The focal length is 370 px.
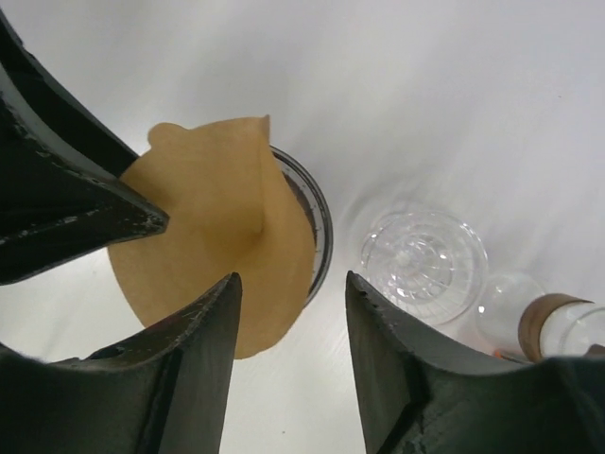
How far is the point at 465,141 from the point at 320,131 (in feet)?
0.52

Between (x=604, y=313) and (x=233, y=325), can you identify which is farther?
(x=604, y=313)

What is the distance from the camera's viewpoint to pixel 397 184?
0.40m

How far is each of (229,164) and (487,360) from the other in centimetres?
13.4

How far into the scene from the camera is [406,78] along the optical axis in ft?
1.30

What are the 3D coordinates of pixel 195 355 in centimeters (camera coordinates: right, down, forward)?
(-2.4, 2.7, 8.1)

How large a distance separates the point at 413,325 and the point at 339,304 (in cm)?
31.8

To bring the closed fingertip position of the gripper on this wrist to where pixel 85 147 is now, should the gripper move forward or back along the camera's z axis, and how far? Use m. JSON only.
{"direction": "forward", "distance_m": 0.032}

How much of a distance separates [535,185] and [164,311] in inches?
15.58

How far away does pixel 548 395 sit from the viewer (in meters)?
0.04

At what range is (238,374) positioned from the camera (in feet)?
1.34

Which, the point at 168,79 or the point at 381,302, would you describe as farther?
the point at 168,79

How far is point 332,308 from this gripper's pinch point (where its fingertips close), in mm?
268

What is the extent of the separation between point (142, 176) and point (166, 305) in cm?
6.8

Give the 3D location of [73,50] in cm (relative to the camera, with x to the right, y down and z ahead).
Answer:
(-25.1, -19.7, 40.1)

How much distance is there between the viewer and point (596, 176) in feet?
1.30

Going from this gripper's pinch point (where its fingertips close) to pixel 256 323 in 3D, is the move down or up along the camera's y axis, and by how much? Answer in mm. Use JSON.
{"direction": "down", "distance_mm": 25}

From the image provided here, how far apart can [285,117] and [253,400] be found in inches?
12.34

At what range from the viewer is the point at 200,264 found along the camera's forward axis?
0.19 m

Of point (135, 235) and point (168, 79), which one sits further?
point (168, 79)

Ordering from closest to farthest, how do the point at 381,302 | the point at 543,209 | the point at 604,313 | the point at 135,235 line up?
the point at 381,302
the point at 135,235
the point at 604,313
the point at 543,209

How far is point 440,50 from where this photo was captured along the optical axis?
39.6cm

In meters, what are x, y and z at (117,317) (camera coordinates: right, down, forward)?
(-0.206, 0.097, 0.410)

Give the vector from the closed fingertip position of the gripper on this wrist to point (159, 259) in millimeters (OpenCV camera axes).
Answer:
(-70, -5, 41)

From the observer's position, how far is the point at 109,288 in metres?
0.41

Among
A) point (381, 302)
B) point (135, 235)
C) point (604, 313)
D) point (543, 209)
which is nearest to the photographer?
point (381, 302)

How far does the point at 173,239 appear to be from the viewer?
18.8 cm
